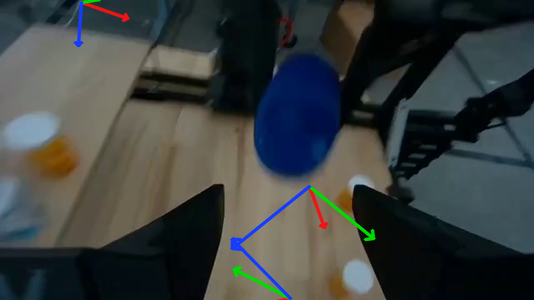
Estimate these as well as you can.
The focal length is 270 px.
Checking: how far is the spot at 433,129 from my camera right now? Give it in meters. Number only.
0.70
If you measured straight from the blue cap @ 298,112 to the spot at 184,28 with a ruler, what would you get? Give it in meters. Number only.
2.47
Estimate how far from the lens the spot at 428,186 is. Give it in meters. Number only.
1.74
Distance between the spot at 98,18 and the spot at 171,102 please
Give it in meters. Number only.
2.19
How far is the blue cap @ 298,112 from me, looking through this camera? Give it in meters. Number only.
0.13
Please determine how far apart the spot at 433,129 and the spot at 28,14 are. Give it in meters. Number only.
2.81
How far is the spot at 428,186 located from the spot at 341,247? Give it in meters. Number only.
1.55
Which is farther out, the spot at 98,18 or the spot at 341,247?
spot at 98,18
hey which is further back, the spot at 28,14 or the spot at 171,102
spot at 28,14
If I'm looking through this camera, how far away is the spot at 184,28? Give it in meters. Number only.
2.26
